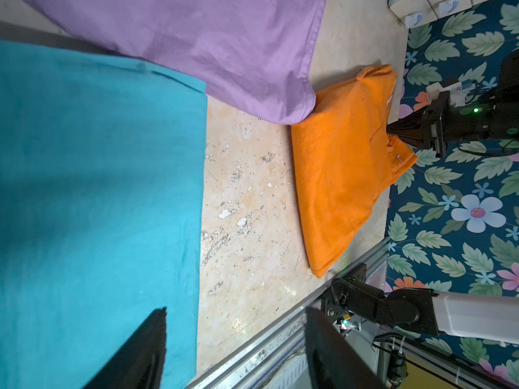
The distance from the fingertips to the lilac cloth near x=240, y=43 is 200 millimeters.
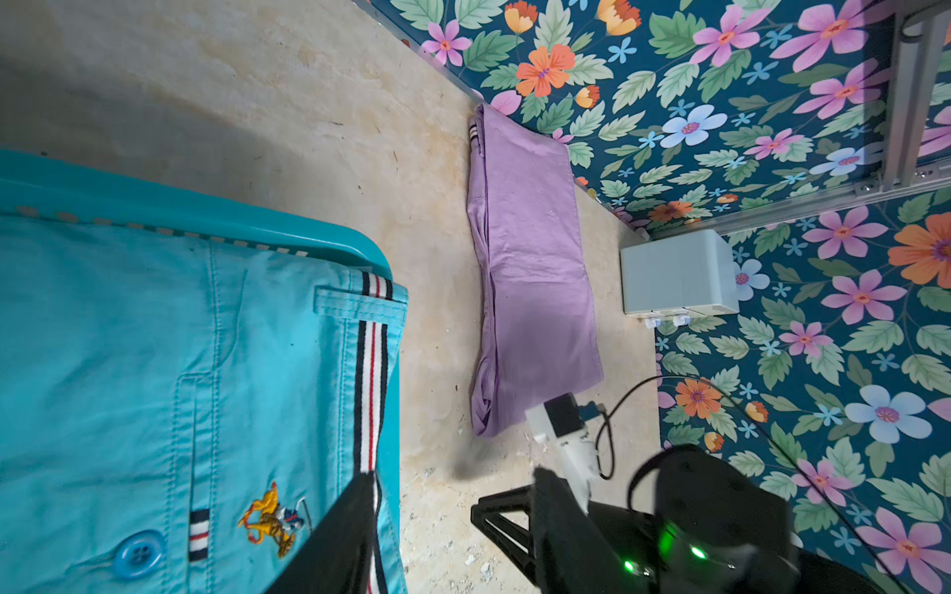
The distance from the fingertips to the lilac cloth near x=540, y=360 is 386 millimeters.
